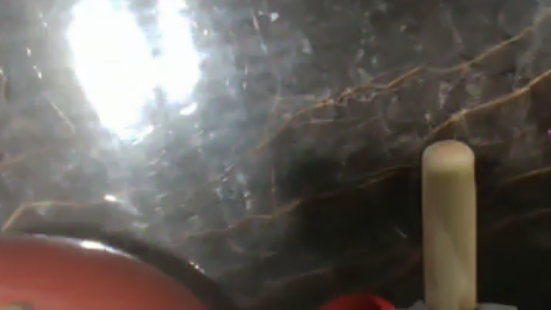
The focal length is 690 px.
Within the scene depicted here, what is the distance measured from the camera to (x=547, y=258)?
10.75 inches

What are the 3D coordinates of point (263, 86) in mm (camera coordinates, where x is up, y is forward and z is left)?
(26, 268, 5)

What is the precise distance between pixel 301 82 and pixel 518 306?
0.126 meters

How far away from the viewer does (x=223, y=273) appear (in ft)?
0.890

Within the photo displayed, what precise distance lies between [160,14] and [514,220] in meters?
0.160

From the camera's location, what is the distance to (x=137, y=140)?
0.268 m

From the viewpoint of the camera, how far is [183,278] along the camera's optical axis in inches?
10.67

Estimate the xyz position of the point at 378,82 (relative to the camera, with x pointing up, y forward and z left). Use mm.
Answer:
(28, 268, -40)

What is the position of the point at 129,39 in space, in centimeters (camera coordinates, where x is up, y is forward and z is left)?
(4.3, 26.6, 5.4)

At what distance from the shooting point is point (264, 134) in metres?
0.269

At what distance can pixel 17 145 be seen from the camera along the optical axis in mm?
267

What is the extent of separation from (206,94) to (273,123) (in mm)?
28

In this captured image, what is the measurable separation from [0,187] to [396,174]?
0.149m

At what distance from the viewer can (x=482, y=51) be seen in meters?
0.268

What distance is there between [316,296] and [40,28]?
145 millimetres

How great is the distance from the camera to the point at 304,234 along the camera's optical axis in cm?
27.1

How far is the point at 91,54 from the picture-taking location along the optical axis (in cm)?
26.6

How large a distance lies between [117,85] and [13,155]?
0.152 feet
